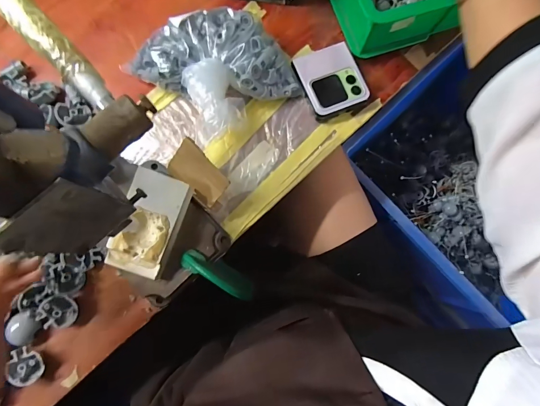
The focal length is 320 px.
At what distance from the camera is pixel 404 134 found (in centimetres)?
80.0

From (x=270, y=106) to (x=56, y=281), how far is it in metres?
0.329

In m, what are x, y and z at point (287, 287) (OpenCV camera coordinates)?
(0.027, 0.125, 0.471)

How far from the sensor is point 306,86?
1.361ft

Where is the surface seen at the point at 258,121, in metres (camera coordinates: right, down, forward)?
(-0.015, -0.106, 0.424)

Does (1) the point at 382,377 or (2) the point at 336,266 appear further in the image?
(2) the point at 336,266

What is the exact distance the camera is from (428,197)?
1.984 feet

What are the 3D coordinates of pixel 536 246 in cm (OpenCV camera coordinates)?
(19.5, 3.2, 22.7)

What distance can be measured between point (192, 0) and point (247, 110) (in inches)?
7.70

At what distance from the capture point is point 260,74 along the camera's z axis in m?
0.401

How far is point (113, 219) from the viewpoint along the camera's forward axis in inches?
9.40

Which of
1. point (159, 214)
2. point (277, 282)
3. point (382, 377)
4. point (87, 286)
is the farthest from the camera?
point (277, 282)

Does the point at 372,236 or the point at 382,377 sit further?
the point at 372,236

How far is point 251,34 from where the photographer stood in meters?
0.398

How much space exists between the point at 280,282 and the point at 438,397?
29.5 cm

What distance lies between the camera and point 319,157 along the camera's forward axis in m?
0.417

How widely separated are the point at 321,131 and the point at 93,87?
276mm

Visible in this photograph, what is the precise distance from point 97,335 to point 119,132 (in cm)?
28.0

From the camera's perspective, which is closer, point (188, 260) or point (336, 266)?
point (188, 260)

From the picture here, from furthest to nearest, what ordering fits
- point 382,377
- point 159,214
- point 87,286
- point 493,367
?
point 87,286 → point 159,214 → point 382,377 → point 493,367

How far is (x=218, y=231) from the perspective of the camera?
38.7cm

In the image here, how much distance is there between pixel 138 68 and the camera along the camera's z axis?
1.360 feet

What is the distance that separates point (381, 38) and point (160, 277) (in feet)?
1.304
